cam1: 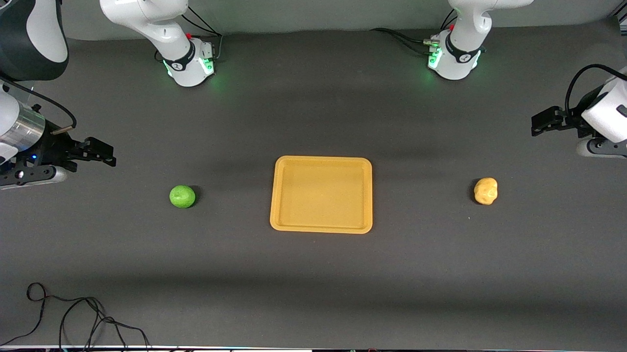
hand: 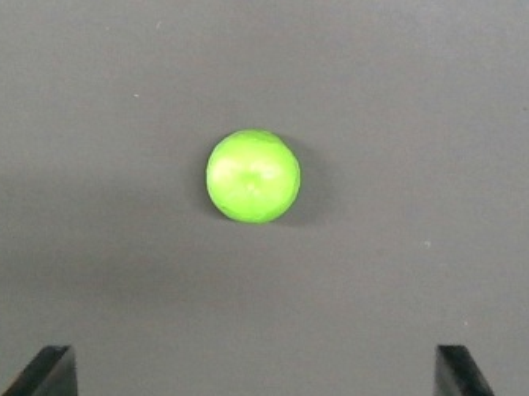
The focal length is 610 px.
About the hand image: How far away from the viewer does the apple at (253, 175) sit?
~47.1 cm

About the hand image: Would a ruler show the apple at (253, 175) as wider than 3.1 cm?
yes

